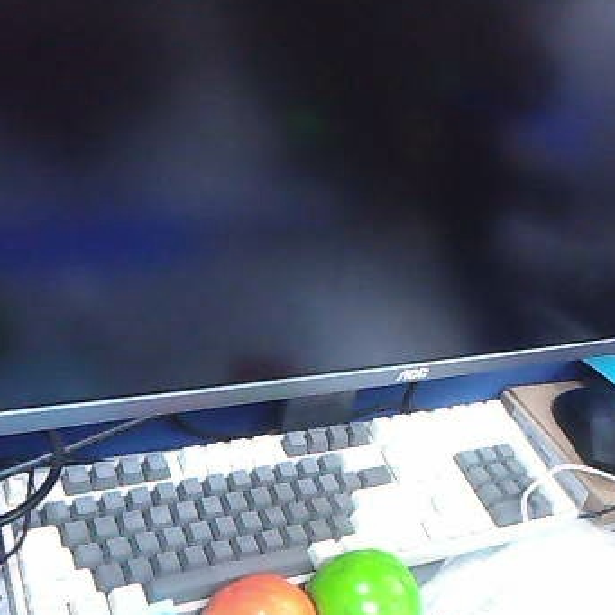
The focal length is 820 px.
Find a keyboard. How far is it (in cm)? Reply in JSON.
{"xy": [132, 529], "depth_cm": 56.0}
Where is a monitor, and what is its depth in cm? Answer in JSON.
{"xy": [193, 184], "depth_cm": 39.1}
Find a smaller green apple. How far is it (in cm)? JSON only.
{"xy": [365, 596], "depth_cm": 51.9}
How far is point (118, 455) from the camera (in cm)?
67.5
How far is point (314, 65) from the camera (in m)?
0.379
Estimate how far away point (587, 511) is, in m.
0.730
